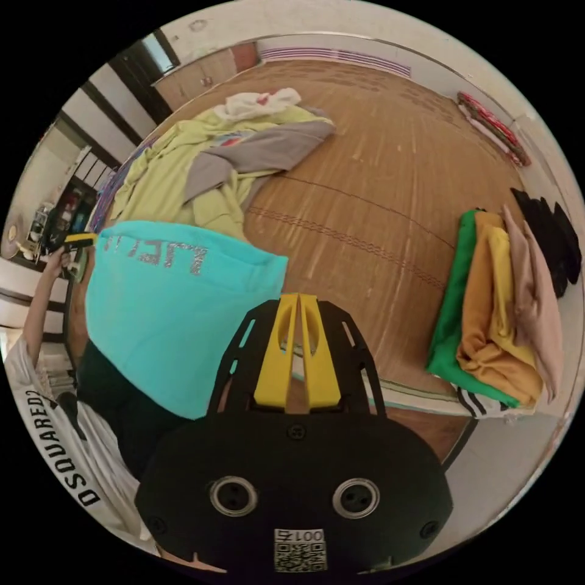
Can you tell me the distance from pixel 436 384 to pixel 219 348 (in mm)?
381

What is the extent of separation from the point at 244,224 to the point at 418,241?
325mm

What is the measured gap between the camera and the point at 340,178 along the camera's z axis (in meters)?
0.289

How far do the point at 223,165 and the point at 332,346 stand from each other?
0.362 meters

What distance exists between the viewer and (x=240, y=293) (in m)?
0.232

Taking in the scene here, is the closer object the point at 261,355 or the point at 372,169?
the point at 261,355

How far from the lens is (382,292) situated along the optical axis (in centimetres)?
25.1

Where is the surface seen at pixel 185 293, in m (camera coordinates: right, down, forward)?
(-0.163, -0.006, 0.227)

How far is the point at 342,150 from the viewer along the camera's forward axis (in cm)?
30.4

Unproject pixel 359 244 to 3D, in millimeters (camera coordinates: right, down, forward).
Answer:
(109, -88, 264)

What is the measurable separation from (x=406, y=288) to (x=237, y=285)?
0.268m

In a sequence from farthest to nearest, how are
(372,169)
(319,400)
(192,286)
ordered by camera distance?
(372,169), (192,286), (319,400)

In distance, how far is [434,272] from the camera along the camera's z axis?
0.249 m

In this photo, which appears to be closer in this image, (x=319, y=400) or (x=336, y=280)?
(x=319, y=400)

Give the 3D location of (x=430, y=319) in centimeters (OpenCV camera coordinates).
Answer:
(23.9, 3.9, 24.0)

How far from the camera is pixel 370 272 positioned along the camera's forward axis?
0.842 ft

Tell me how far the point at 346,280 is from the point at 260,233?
164 millimetres

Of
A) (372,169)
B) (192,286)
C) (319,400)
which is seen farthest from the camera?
(372,169)

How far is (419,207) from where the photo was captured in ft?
0.878

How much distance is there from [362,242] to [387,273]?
0.067 meters

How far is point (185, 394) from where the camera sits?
20.1cm

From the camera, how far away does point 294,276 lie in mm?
264
